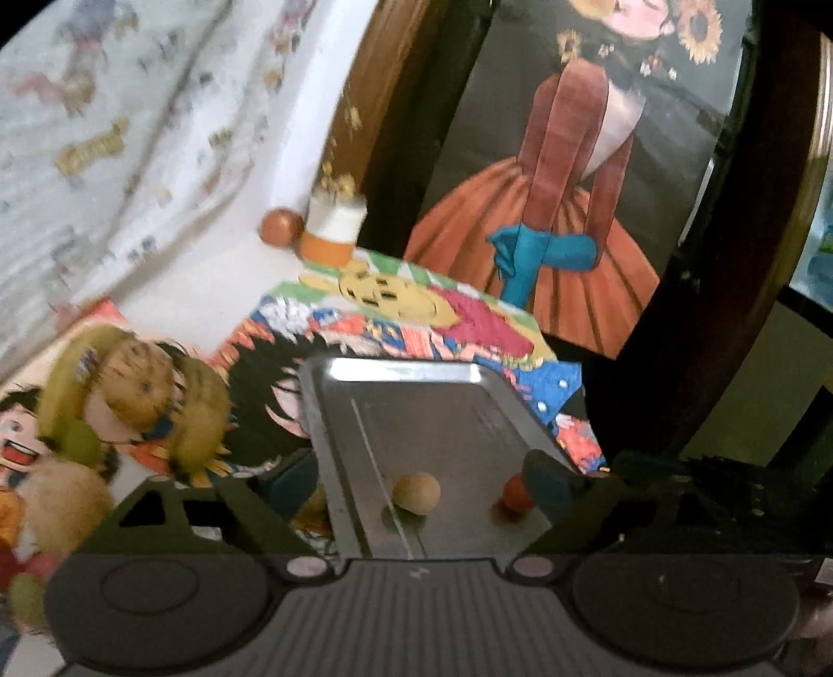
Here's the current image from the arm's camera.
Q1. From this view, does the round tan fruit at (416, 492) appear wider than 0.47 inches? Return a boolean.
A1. true

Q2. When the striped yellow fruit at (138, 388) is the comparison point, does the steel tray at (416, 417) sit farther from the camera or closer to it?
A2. farther

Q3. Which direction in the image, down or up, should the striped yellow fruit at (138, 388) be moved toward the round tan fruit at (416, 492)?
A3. down

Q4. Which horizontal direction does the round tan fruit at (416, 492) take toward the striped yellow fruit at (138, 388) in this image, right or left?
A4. left

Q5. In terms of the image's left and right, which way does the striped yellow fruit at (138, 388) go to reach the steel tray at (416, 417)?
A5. right

